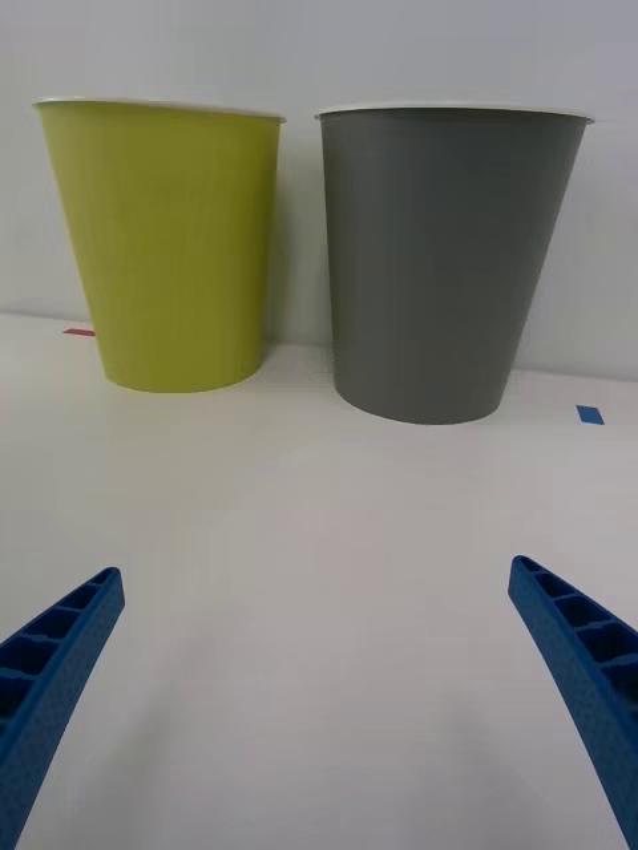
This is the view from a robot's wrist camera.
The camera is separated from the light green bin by 0.410 metres.
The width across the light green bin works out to 0.170 metres.
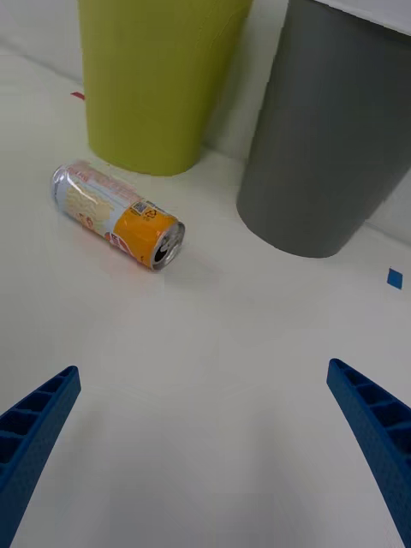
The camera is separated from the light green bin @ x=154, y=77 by 0.356 metres.
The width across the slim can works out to 0.054 metres.
